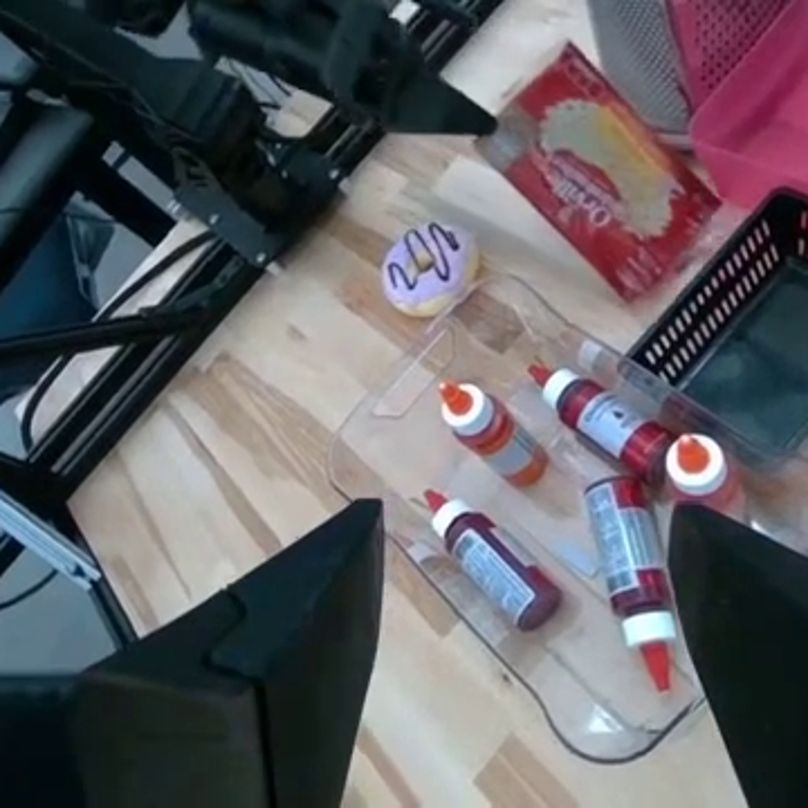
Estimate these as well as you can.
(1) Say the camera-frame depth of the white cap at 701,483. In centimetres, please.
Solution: I'd estimate 35 centimeters.
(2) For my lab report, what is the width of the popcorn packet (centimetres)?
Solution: Somewhere near 9 centimeters.
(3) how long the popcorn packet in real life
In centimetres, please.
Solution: It comes to about 16 centimeters.
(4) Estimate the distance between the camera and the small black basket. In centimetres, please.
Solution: Roughly 47 centimeters from the viewpoint.
